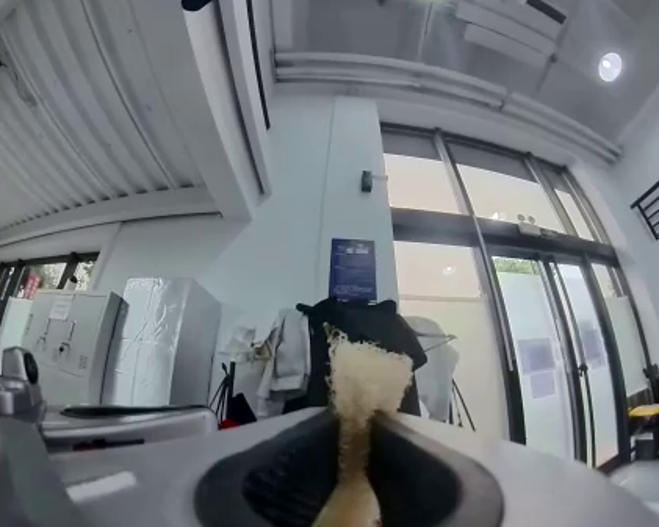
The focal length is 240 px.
How far into the scene is point column 338, row 307, counting from the camera, in feet?
4
How far into the scene is point column 215, row 169, counting from the camera, in feet?
5
How far into the scene is point column 482, row 118, counting from the camera, in feet?
9
How far into the scene is point column 395, row 80, counting from the camera, in feet?
9
